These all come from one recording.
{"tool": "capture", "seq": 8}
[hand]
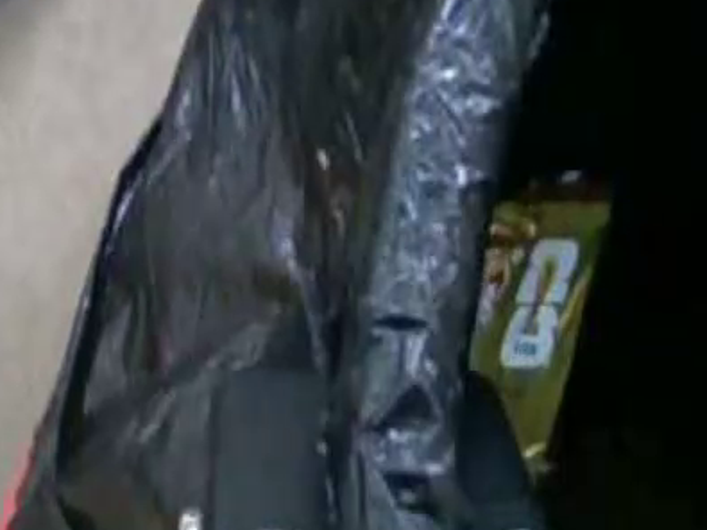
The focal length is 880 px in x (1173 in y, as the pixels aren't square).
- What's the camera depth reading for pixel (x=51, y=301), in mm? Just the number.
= 546
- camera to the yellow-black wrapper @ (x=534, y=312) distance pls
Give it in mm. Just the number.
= 240
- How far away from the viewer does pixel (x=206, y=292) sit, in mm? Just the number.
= 141
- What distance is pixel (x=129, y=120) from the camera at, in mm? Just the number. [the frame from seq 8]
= 636
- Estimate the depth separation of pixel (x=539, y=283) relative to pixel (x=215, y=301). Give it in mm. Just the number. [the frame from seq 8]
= 98
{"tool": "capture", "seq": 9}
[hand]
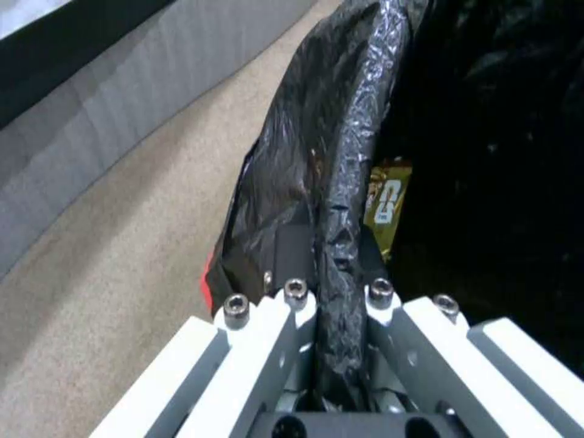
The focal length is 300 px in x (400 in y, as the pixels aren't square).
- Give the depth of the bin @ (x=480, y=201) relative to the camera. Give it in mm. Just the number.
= 215
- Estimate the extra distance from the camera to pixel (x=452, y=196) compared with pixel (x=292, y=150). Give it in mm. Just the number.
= 90
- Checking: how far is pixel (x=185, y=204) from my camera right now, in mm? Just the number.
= 550
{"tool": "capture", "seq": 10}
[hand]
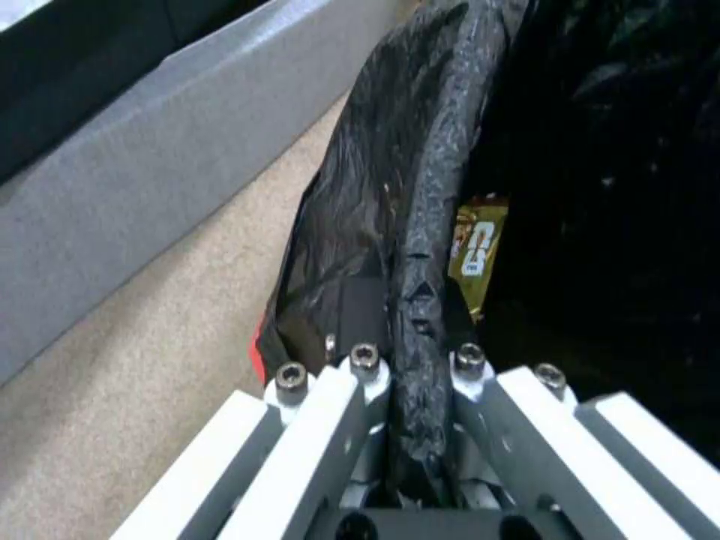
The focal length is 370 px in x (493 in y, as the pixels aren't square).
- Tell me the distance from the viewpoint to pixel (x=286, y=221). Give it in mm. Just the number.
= 578
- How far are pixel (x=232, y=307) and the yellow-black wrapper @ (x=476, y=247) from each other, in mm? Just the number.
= 371
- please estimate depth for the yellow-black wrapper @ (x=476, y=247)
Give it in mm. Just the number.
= 232
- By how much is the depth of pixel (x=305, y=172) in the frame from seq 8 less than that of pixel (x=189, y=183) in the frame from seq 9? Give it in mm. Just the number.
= 438
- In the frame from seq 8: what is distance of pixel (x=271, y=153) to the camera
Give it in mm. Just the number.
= 143
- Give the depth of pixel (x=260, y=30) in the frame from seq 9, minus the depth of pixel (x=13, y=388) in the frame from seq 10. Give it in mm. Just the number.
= 331
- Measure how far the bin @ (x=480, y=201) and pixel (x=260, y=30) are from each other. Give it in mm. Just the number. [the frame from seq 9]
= 685
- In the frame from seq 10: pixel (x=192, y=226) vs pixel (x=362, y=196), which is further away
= pixel (x=192, y=226)
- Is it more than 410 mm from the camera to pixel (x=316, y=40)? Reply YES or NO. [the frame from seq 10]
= YES
